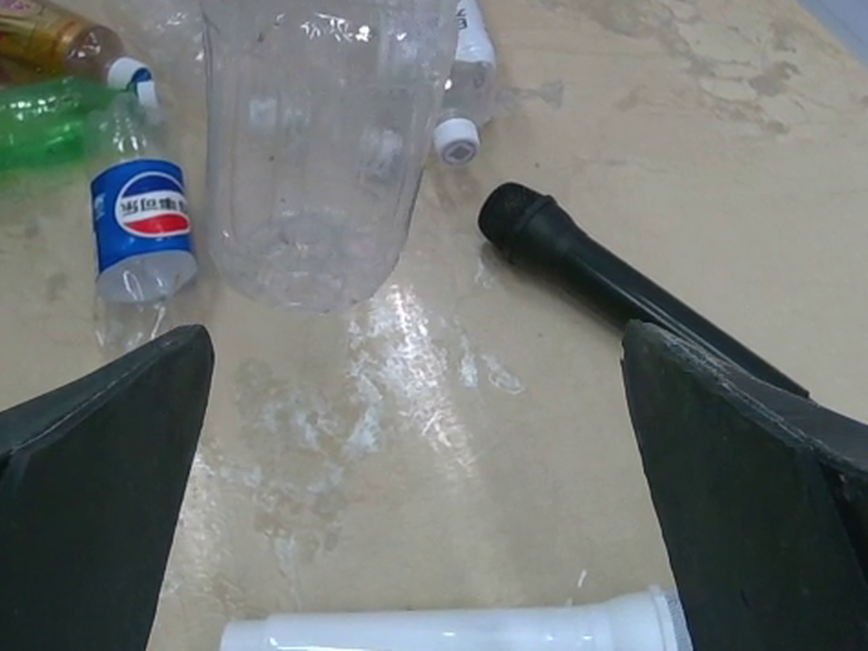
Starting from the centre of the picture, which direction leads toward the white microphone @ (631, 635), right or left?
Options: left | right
right
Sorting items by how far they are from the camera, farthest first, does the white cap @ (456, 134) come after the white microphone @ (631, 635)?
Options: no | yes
no
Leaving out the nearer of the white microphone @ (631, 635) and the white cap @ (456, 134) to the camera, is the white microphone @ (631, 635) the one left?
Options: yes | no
no
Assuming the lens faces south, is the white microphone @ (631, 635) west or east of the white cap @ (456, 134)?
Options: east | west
west
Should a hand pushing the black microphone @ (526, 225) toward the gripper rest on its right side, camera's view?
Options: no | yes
yes
